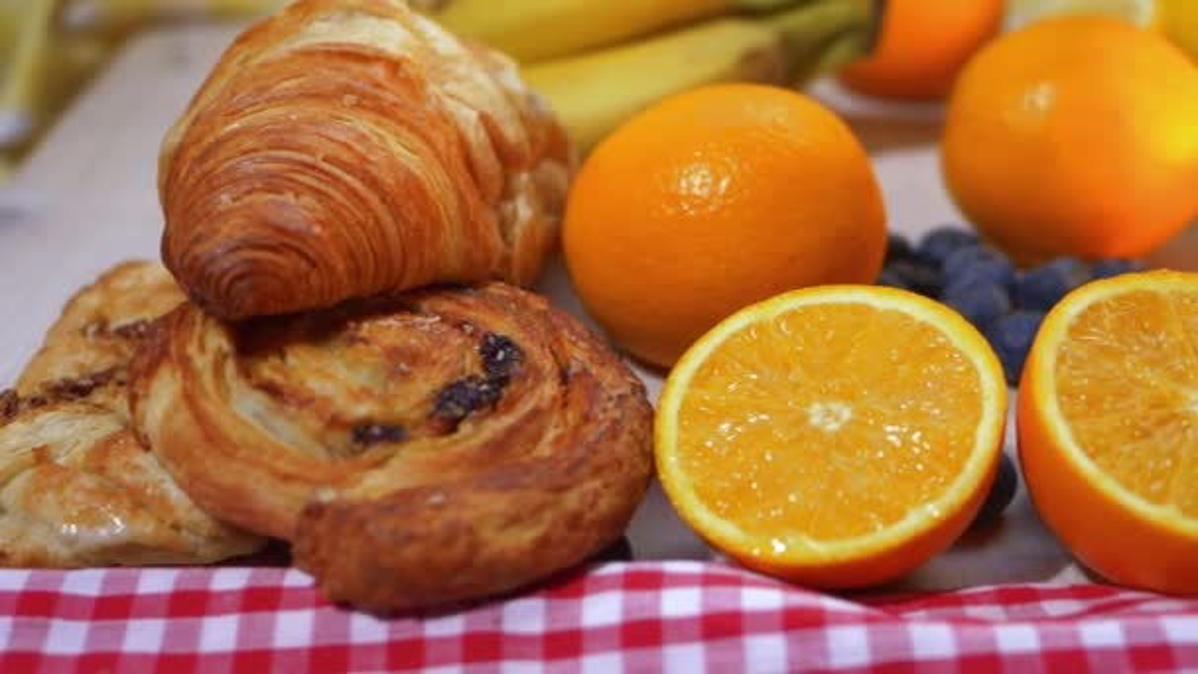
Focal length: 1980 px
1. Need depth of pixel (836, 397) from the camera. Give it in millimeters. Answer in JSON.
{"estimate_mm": 414}
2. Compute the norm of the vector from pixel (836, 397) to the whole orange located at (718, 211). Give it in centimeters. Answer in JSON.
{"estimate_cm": 6.7}
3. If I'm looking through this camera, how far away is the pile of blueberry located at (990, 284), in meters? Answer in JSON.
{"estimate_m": 0.493}
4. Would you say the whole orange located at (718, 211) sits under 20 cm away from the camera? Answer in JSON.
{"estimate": false}
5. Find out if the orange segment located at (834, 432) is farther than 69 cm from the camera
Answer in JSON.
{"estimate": false}
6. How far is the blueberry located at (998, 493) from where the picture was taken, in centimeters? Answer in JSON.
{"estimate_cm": 43.7}
